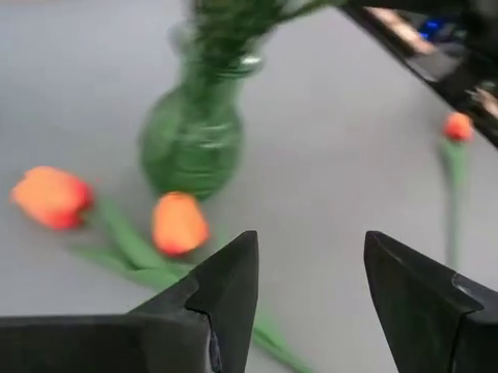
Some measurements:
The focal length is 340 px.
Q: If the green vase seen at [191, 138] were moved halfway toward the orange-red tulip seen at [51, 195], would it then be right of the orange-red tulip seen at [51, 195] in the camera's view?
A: yes
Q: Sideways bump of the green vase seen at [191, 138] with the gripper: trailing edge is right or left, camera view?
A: right
